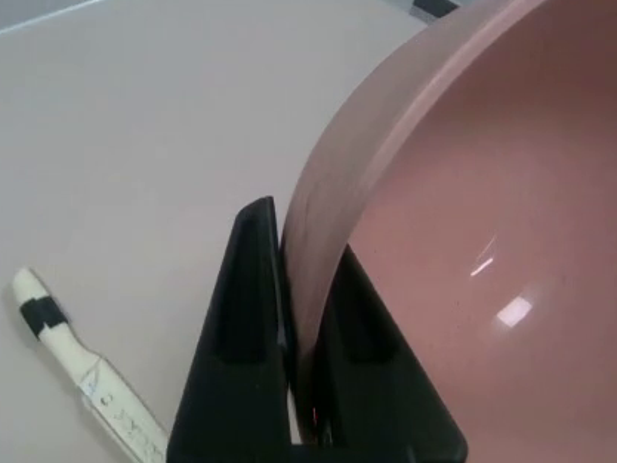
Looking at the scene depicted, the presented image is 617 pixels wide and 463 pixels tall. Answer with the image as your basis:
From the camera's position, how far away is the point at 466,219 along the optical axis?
0.152 meters

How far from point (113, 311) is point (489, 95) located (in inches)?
11.44

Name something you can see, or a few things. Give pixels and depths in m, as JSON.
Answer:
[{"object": "white utensil", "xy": [79, 366], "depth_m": 0.292}, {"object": "bowl", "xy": [546, 221], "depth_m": 0.158}]

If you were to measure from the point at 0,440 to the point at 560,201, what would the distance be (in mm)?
309

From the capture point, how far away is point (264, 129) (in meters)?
0.506

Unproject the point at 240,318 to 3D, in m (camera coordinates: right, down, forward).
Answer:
(-0.012, 0.015, 0.084)

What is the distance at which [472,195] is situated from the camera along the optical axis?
0.150 m

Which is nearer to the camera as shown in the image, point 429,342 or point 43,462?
point 429,342

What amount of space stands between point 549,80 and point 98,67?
502 millimetres

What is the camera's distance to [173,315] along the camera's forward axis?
342mm

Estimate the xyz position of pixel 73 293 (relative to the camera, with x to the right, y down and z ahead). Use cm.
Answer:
(-17.2, 4.5, 33.4)

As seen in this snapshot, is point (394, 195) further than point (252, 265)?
Yes

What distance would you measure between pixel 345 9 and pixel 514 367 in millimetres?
627

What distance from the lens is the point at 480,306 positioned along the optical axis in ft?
0.522

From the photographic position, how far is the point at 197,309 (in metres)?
0.351

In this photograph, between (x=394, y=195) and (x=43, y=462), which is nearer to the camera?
(x=394, y=195)

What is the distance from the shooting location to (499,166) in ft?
0.488

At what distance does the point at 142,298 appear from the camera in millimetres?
346
